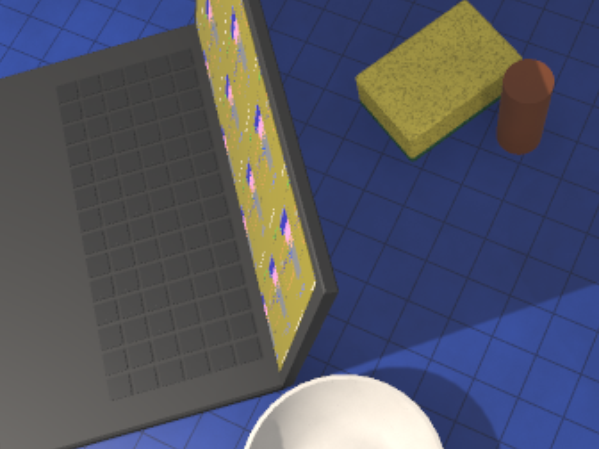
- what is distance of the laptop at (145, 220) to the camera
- Somewhere near 0.654 meters.
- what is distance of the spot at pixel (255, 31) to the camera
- Somewhere near 0.482 meters.
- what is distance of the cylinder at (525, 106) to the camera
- Somewhere near 0.569 meters.
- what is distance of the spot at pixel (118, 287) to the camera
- Somewhere near 0.637 meters.
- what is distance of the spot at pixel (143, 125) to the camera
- Somewhere near 0.684 meters.
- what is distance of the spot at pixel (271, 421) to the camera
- Somewhere near 0.569 meters.
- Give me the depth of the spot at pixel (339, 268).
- 0.629 meters.
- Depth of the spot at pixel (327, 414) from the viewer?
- 0.581 meters from the camera.
